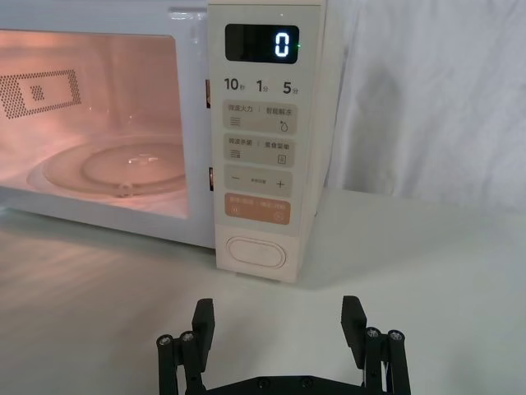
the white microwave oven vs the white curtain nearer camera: the white microwave oven
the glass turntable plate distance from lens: 46 cm
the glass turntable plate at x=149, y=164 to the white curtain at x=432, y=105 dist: 45 cm
